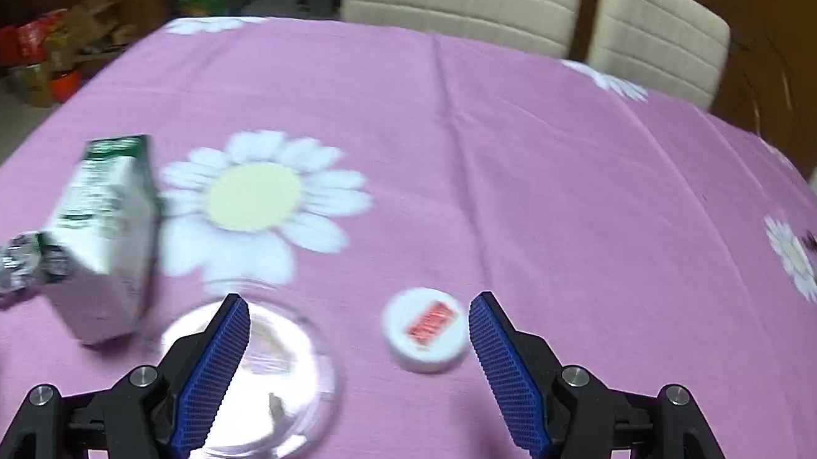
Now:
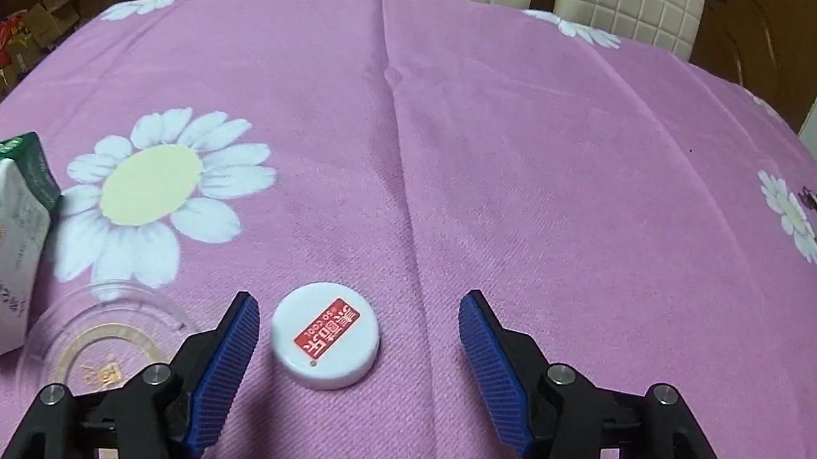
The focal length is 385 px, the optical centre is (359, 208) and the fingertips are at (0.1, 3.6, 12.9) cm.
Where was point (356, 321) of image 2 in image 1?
[452, 318]
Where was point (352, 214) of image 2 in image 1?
[439, 236]
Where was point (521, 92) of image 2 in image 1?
[566, 142]
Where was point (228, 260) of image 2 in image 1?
[338, 267]
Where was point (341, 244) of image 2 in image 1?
[433, 260]
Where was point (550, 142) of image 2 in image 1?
[591, 187]
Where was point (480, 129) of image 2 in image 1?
[534, 172]
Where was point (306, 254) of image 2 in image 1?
[405, 266]
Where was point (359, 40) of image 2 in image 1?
[425, 84]
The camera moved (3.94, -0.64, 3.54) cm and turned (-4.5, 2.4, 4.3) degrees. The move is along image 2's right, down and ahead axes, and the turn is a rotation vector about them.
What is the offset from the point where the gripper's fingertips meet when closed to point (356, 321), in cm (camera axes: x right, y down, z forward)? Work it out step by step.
In image 1: (452, 318)
Lens distortion: too large to triangulate
Depth ≈ 13.0 cm
Right of the camera ≈ -0.1 cm
Down from the camera ≈ 4.0 cm
Offset = (right, down, depth) - fingertips = (-0.1, 4.0, 13.0) - (0.1, 3.6, 12.9) = (-0.2, 0.4, 0.1) cm
Between the fingers? yes
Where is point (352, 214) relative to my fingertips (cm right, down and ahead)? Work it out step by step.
In image 1: (439, 236)
Lens distortion: small
With the camera's turn undone = (439, 236) rotated by (4.5, -2.4, -4.3) degrees = (423, 200)
Disparity in x = 423 - 352 = 71 px
Pixels from centre = 423 - 359 = 64 px
Depth = (focal length × move right - pixels from centre × move ahead) / disparity = (385 × 3.94 - 64 × 3.54) / 71 = (1516.9 - 226.56) / 71 = 1290.34 / 71 = 18.2 cm
Right of the camera = (x - centre x) × depth / focal length = (352 - 359) × 18.2 / 385 = -0.3 cm
Down from the camera = (y - centre y) × depth / focal length = (214 - 208) × 18.2 / 385 = 0.3 cm
Offset = (right, down, depth) - fingertips = (-0.3, 0.3, 18.2) - (0.1, 3.6, 12.9) = (-0.4, -3.3, 5.3) cm
Between the fingers? no
